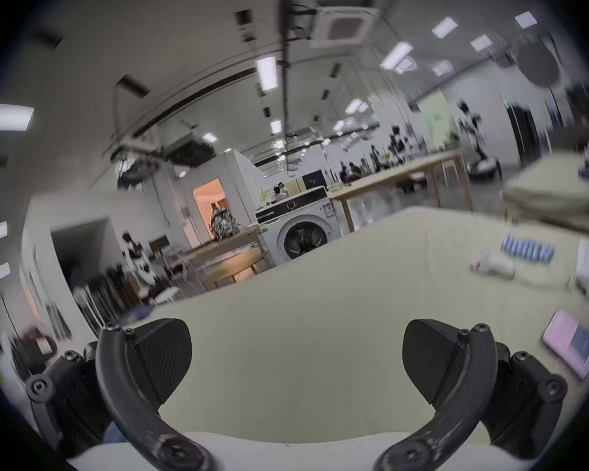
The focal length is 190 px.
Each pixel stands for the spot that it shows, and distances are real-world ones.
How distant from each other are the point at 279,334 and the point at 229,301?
16.61 inches

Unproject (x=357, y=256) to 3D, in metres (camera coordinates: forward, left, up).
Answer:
(0.664, -0.228, -0.076)

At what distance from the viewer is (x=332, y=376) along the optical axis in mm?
278

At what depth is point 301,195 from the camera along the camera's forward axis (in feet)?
4.63

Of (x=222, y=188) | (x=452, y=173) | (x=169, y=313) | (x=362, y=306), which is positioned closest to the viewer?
(x=362, y=306)

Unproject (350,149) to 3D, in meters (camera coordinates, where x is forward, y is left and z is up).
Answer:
(6.434, -2.116, 3.215)

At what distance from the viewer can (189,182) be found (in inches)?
234.98

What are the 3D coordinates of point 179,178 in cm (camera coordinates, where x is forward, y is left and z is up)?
(590.9, 424.6, 206.1)

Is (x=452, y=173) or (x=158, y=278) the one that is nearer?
(x=452, y=173)

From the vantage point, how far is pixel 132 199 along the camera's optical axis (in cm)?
444.0

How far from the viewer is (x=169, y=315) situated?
921 millimetres

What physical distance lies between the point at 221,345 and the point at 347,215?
1349mm

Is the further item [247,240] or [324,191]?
[247,240]

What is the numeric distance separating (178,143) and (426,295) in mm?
5916

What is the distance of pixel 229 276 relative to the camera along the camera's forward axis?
5.418 feet

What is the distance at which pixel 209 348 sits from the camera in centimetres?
49.2

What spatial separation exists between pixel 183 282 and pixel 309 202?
15.755 feet

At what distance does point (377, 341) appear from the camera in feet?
0.99

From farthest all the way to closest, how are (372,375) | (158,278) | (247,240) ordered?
(158,278) → (247,240) → (372,375)

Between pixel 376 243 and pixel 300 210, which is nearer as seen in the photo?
pixel 376 243

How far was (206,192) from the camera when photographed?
626.7cm

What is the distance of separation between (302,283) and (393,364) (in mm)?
448

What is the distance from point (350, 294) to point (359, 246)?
29.0cm
